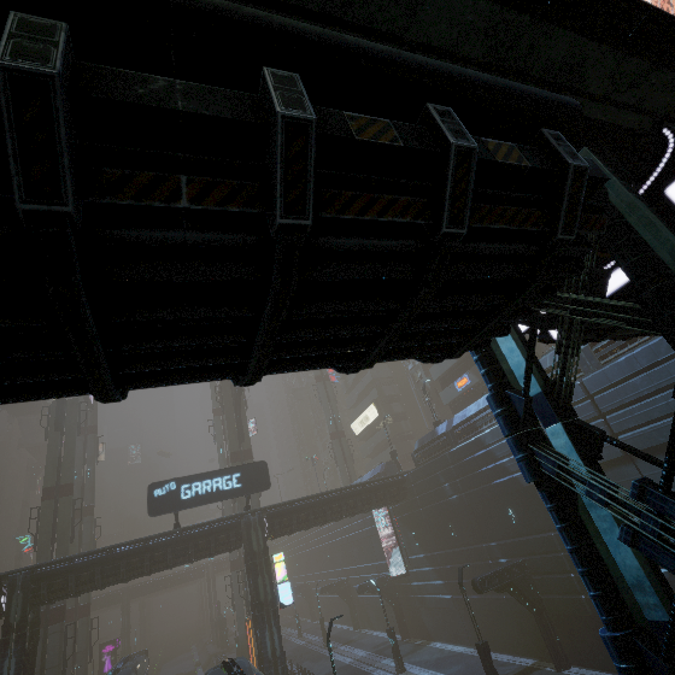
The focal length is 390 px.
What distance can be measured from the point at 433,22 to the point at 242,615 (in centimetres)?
5158

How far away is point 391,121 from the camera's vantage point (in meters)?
2.94

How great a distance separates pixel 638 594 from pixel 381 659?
1348 inches

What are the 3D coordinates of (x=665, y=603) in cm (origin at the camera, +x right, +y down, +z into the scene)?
(404, 325, 485)

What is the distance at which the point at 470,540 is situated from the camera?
88.3 feet

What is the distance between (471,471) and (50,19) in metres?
28.5

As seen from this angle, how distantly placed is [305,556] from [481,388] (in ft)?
138

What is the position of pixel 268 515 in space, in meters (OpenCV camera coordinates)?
(-4.99, 12.82, 28.62)

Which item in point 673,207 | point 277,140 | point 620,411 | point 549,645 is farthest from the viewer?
point 549,645

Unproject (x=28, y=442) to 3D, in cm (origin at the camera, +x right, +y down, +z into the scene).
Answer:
(-5530, 1869, 7043)

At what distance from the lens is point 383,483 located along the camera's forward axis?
32555mm

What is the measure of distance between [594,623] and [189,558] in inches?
925

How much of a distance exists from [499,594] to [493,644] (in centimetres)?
377

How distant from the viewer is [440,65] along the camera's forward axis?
3245mm

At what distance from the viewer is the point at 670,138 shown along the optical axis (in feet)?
15.6

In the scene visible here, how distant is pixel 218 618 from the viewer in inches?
2467

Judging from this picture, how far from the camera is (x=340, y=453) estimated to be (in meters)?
54.7

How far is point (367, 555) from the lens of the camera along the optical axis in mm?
42011

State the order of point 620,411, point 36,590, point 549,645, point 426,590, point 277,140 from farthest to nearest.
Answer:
point 426,590 → point 36,590 → point 549,645 → point 620,411 → point 277,140

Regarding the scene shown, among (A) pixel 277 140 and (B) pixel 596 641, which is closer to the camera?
(A) pixel 277 140

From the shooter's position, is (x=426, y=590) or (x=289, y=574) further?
(x=289, y=574)

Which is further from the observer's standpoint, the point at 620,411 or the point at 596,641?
the point at 596,641

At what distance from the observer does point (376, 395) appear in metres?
61.0
